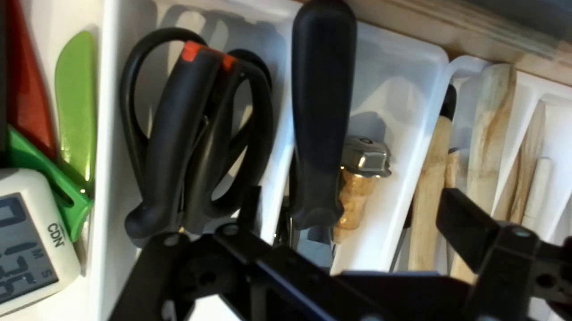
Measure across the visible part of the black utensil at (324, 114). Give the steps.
Real size ~ 2.9 cm
Opposite edges: (293, 113), (349, 116)
Size in the image = sqrt((349 - 293)**2 + (116 - 113)**2) = 56 px
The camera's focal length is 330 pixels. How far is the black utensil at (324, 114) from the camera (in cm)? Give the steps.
Depth = focal length * real size / size in the image = 330 * 2.9 / 56 = 17.1 cm
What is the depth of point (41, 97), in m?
0.168
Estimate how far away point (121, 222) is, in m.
0.179
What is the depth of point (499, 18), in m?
0.155
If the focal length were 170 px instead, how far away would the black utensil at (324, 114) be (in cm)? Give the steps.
Depth = focal length * real size / size in the image = 170 * 2.9 / 56 = 8.8 cm
